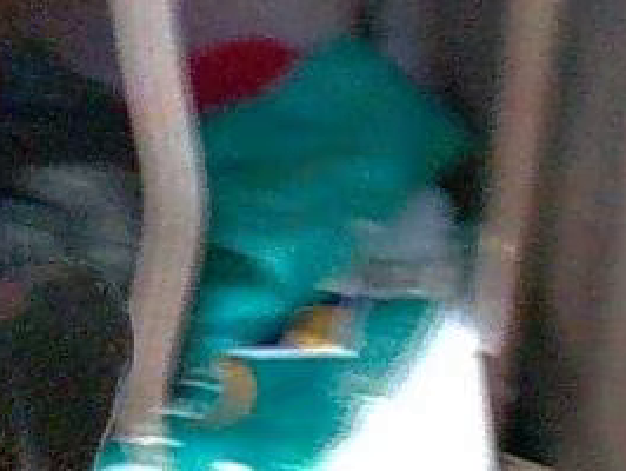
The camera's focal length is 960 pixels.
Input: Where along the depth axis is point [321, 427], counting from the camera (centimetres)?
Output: The range from the camera to point [321, 427] is 49.0cm.
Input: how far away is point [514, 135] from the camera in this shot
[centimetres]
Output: Relative to the camera, point [514, 135] sits at a depth of 45.0cm.
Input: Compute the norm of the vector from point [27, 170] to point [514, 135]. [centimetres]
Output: distance from point [27, 170] to point [514, 135] is roughly 23.9cm
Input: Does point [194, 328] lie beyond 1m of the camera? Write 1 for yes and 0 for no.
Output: 0
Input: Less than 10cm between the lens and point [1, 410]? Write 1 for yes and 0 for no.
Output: 1
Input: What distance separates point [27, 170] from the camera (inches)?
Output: Point [27, 170] sits 18.7in from the camera.
